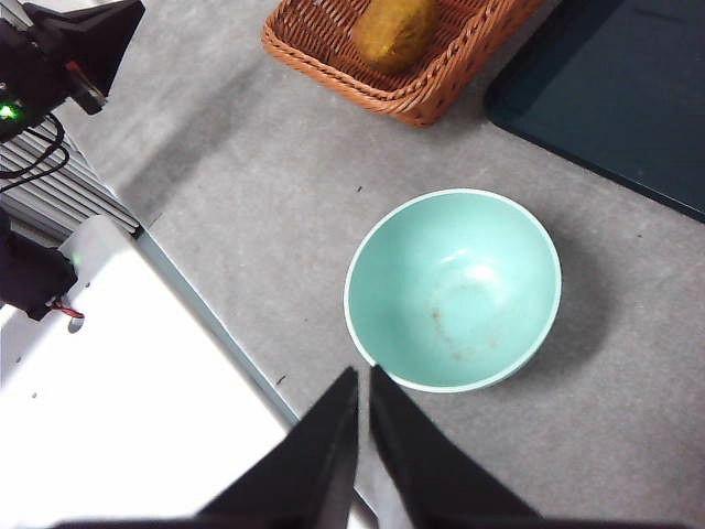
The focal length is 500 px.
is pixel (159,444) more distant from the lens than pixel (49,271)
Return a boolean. false
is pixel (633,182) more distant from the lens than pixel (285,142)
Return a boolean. false
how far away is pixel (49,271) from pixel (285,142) 246 millimeters
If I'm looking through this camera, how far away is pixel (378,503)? 284 millimeters
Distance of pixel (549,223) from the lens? 322 millimeters
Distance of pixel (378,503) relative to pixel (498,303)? 137 millimeters
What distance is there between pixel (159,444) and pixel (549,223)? 316 millimeters
